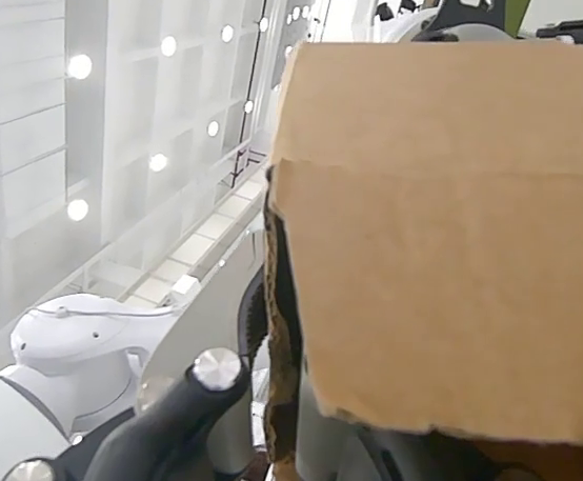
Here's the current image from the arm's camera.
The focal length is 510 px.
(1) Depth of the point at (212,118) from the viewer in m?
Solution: 6.34 m
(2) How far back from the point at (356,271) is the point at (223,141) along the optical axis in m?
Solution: 6.70 m
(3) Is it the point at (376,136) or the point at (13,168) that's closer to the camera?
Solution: The point at (376,136)
